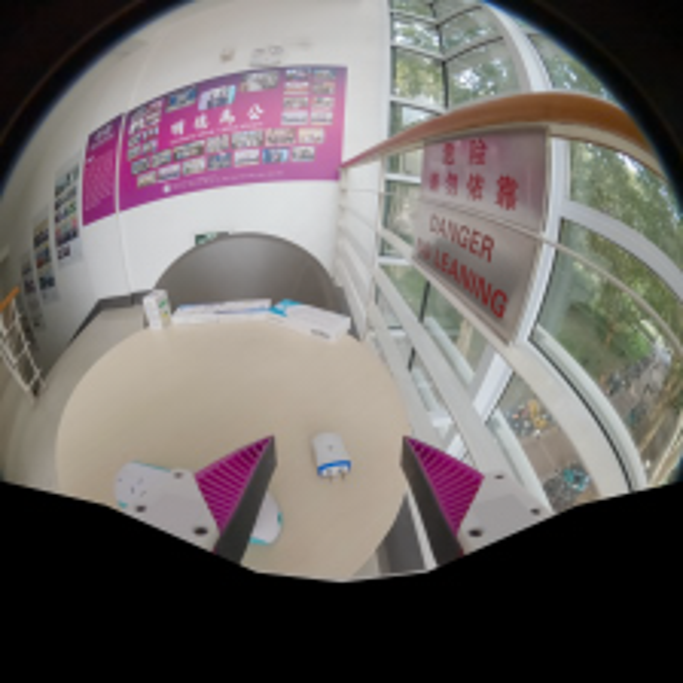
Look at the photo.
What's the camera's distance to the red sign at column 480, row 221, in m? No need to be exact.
around 0.3 meters
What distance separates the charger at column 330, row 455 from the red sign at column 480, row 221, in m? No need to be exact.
around 0.4 meters
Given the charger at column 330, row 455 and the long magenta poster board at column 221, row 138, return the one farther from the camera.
the long magenta poster board
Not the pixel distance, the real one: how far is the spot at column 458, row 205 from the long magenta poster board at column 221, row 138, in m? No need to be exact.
around 2.2 meters
